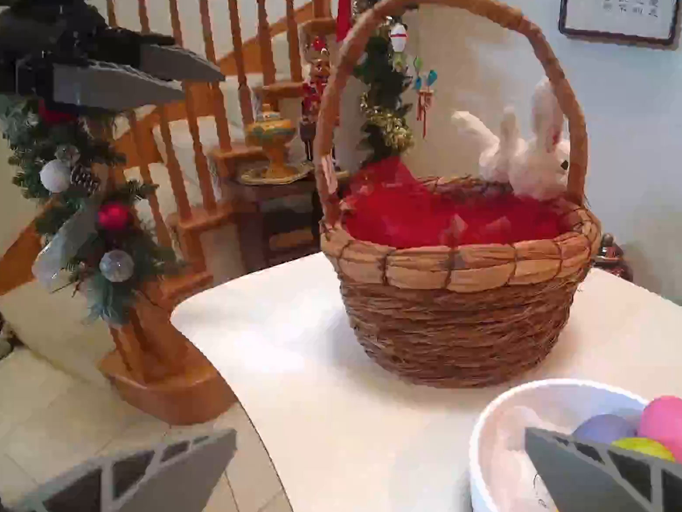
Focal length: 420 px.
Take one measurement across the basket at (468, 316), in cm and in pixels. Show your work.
Real span ~ 22.9 cm
Edges: (322, 204), (586, 163)
Apparent span = sqrt((586 - 322)**2 + (204 - 163)**2) = 267 px
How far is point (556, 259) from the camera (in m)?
0.285
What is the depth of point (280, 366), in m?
0.386
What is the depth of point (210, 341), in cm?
42.4
